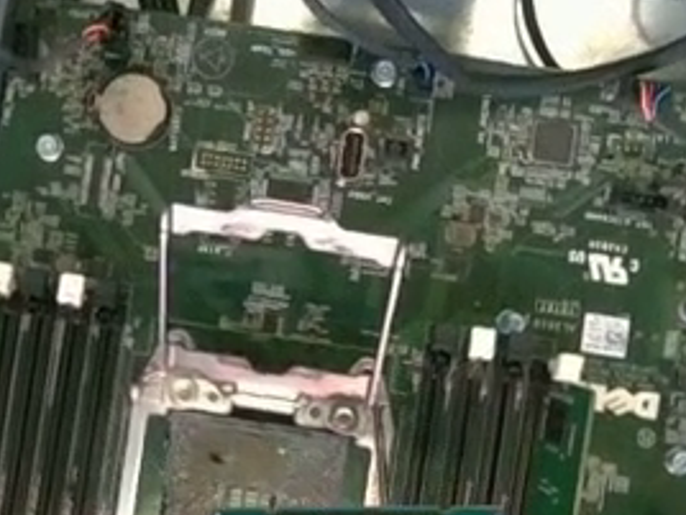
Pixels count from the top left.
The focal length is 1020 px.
point (x=83, y=234) depth (from camera) (metres): 0.295
point (x=236, y=275) distance from viewpoint (metres): 0.296
camera range to point (x=321, y=190) (metres): 0.297
3D dist point (x=11, y=395) to point (x=387, y=149) (metres): 0.131
point (x=11, y=395) camera distance (metres): 0.293
point (x=387, y=149) depth value (metres): 0.295
depth at point (x=80, y=172) (metres): 0.296
